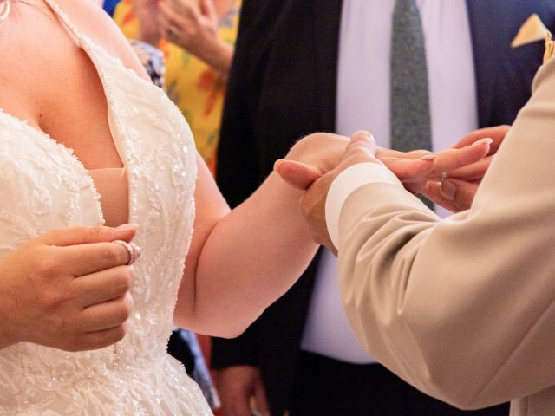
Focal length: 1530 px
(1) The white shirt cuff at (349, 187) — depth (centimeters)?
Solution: About 139 cm
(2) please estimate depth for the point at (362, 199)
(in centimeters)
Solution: About 135 cm
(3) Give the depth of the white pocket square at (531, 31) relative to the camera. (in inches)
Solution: About 84 in
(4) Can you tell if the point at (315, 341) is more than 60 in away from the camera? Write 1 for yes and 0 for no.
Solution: 1
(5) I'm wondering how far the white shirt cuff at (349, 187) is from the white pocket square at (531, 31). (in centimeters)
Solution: About 83 cm
